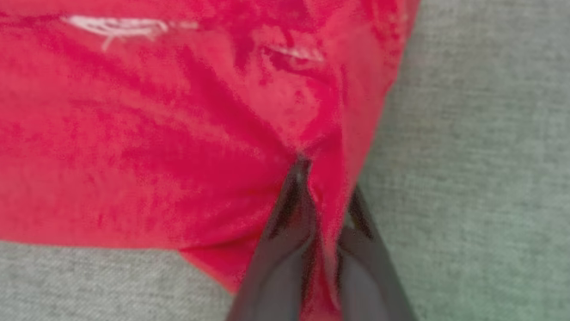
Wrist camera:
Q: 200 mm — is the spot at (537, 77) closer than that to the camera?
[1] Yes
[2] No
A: 1
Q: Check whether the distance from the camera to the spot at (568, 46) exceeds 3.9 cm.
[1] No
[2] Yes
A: 2
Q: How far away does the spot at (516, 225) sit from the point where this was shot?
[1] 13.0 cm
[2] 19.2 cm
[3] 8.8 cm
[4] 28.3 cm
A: 3
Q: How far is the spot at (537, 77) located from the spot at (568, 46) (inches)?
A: 0.4 in
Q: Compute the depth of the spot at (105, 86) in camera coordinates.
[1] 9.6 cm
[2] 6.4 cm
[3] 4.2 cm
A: 1
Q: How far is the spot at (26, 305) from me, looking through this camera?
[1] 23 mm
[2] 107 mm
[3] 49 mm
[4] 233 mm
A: 2
